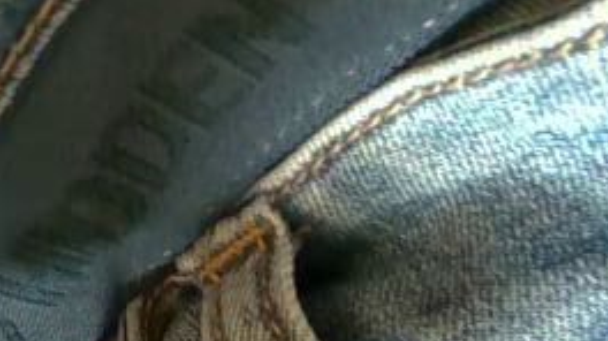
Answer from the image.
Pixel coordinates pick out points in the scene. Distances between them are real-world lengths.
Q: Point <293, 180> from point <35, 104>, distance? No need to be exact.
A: 0.03m.
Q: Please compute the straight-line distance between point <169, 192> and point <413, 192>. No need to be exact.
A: 0.03m.
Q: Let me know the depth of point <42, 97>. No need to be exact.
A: 0.08m.
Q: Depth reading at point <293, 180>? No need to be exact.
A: 0.09m.
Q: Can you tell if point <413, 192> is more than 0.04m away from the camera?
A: Yes.
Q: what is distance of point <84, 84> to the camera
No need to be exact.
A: 0.08m.
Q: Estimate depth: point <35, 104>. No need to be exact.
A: 0.08m.
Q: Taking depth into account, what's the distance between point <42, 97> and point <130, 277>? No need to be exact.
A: 0.03m.
